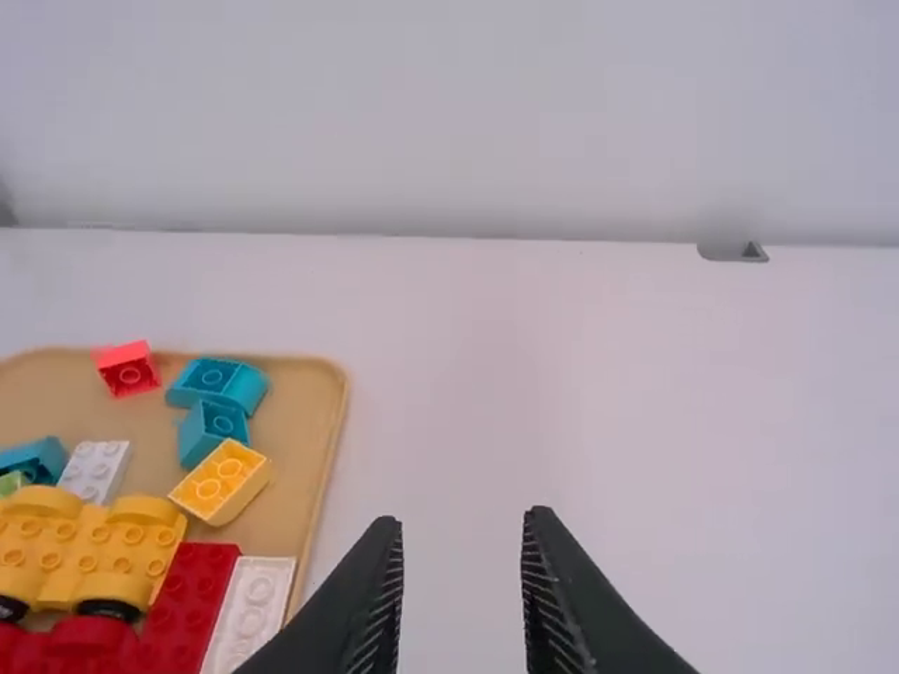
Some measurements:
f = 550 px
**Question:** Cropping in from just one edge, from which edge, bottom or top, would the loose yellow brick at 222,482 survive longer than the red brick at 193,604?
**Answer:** bottom

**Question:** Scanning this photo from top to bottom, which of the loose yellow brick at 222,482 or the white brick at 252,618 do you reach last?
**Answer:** the white brick

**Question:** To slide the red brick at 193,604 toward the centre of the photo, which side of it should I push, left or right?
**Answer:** left

